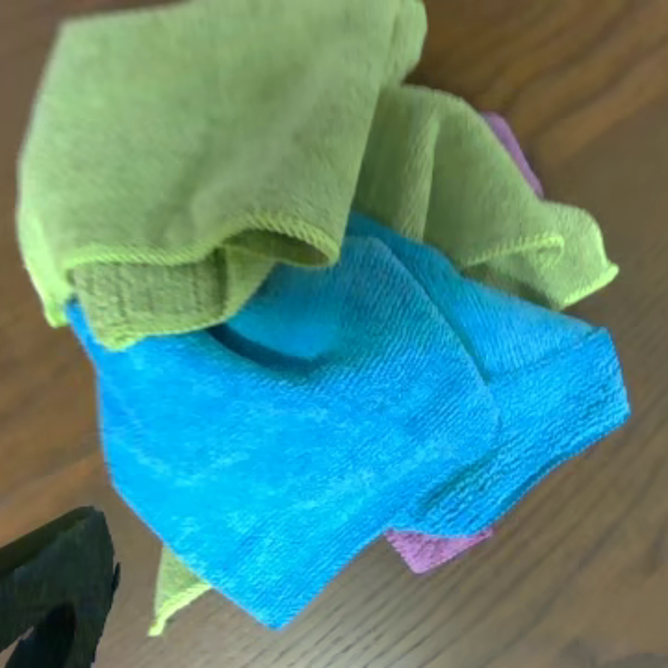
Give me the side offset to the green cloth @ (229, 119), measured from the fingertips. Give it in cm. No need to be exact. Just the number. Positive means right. -6
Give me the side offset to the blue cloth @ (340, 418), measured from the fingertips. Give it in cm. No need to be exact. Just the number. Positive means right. -2
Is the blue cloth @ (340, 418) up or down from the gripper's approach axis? down
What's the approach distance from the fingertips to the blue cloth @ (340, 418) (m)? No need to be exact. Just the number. 0.10
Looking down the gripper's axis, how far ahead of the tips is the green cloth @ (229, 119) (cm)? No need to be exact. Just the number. 14
